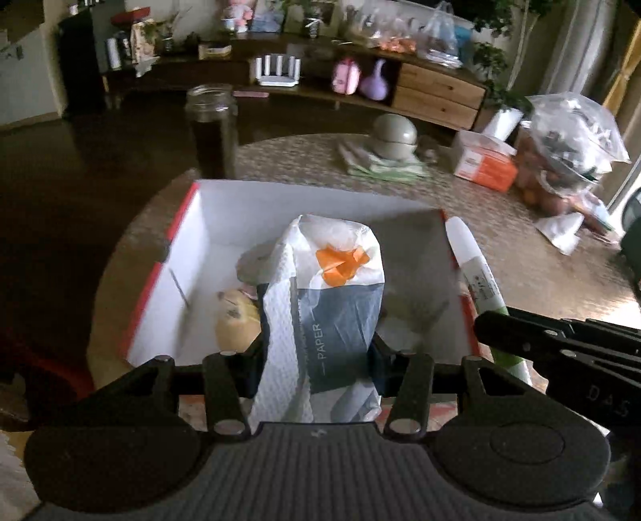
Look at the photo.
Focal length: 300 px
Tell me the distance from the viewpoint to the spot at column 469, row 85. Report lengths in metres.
1.290 m

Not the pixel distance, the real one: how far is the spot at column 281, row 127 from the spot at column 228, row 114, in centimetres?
135.0 cm

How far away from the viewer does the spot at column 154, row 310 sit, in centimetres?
23.0 cm

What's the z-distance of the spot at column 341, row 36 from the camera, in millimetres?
1378 mm

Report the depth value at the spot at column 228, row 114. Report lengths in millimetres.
332 mm

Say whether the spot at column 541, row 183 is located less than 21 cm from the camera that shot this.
no

